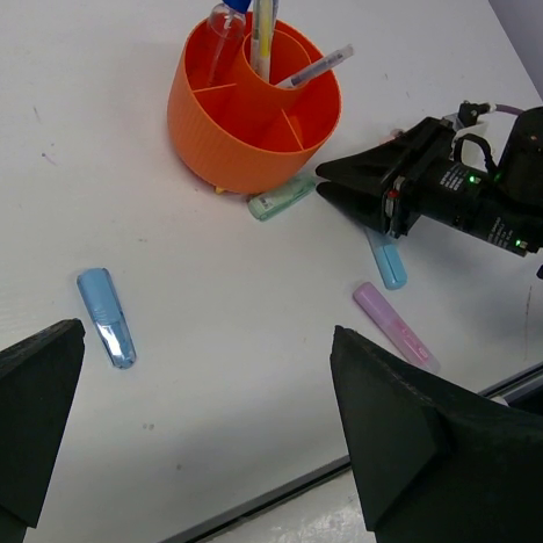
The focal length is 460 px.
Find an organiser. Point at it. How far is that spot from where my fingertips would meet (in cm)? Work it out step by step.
Where the fingertips would meet: pixel (204, 333), depth: about 14.9 cm
Organiser: pixel (233, 145), depth: about 36.7 cm
Forward = object depth - fingertip depth = 36.7 - 14.9 = 21.8 cm
Right of the fingertips: about 1.5 cm
Down from the fingertips: about -12.7 cm
Distance = sqrt(forward^2 + right^2 + down^2) = sqrt(21.8^2 + 1.5^2 + (-12.7)^2) = 25.3 cm
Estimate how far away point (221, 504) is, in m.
0.36
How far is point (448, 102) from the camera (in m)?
0.61
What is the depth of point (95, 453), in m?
0.35
